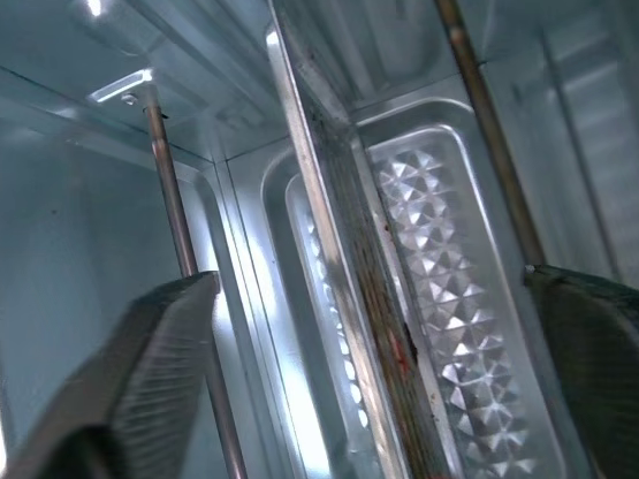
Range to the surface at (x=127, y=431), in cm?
Approx. 6.3 centimeters
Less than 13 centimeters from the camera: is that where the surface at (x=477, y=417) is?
No
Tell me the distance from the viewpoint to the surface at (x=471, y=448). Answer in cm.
Approx. 29.0 centimeters
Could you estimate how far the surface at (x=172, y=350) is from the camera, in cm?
Approx. 7.3 centimeters
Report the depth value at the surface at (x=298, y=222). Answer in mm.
Approx. 344 millimeters
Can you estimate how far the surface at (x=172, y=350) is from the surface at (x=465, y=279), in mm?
Approx. 259 millimeters
